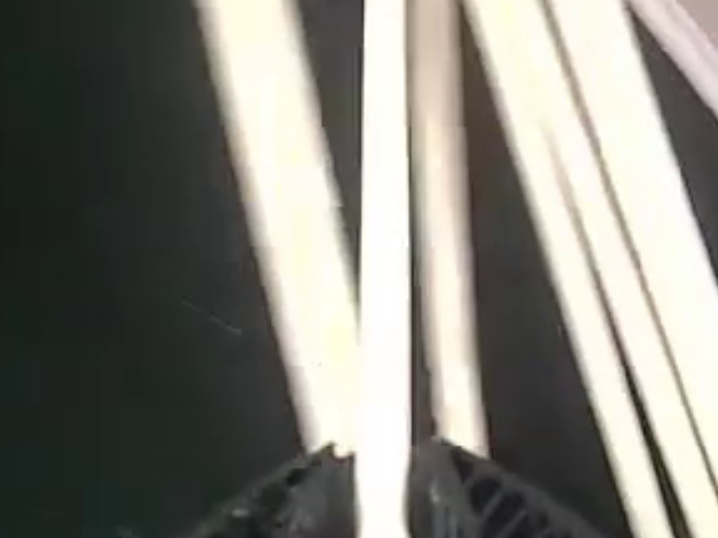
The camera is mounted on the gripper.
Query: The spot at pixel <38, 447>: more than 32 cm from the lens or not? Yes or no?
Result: No.
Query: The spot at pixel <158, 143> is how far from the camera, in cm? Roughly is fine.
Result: About 18 cm.
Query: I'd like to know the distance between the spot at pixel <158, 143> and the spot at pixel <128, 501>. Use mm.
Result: About 55 mm.
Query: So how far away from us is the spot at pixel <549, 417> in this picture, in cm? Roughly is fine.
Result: About 18 cm.
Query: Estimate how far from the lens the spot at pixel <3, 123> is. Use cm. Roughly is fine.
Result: About 18 cm.
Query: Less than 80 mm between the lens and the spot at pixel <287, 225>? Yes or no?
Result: No.
